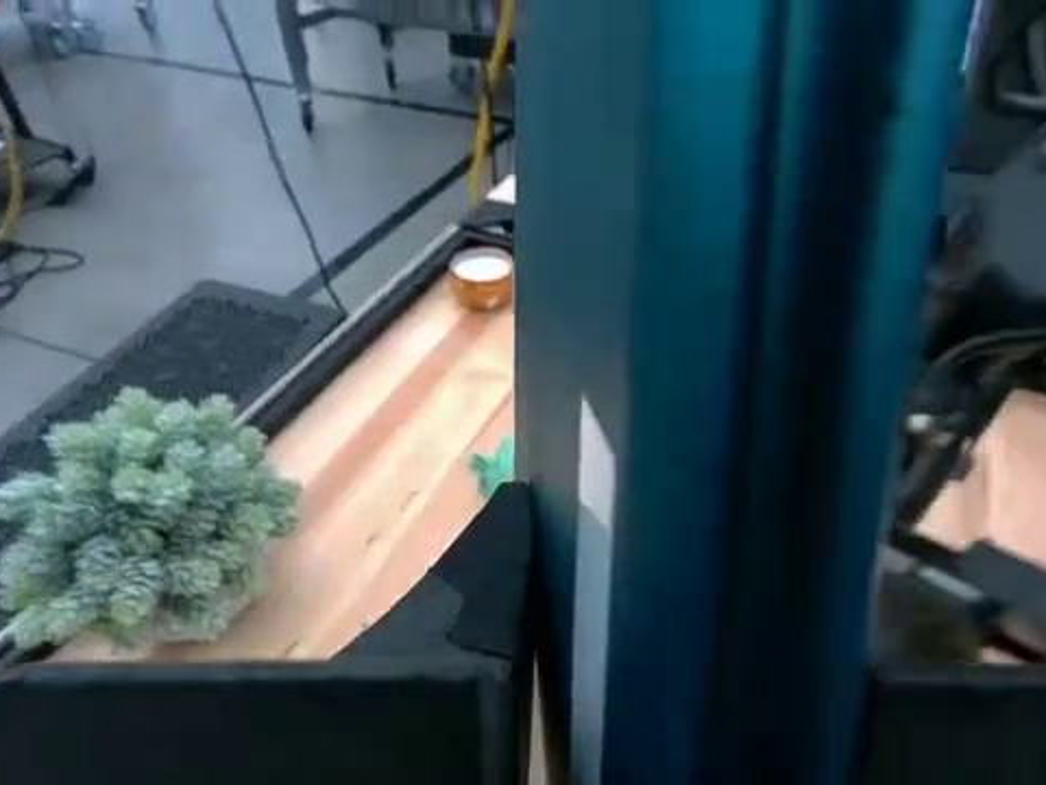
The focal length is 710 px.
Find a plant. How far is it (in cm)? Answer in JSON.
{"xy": [153, 515], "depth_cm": 35.2}
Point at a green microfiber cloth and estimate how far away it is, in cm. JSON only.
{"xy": [491, 465], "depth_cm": 53.0}
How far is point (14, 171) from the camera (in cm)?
271.1
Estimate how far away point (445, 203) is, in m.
2.56
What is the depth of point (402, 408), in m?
0.59
